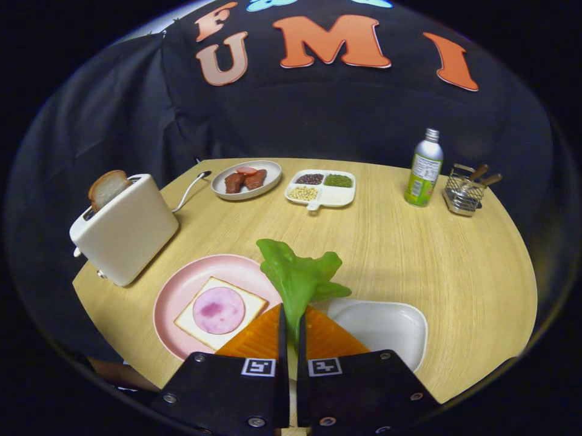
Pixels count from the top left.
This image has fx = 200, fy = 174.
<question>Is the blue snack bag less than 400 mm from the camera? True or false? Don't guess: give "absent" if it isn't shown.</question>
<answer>absent</answer>
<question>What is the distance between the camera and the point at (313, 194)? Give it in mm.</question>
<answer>It's roughly 441 mm from the lens.</answer>
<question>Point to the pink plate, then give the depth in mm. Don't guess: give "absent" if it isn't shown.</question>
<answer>(185, 290), 262 mm</answer>
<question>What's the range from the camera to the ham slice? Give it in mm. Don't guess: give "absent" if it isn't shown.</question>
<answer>That's 214 mm.</answer>
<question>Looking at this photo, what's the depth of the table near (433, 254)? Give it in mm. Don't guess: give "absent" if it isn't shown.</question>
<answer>Roughly 268 mm.</answer>
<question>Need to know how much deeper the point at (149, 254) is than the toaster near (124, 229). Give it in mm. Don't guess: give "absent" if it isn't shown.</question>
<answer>The point at (149, 254) is farther by 63 mm.</answer>
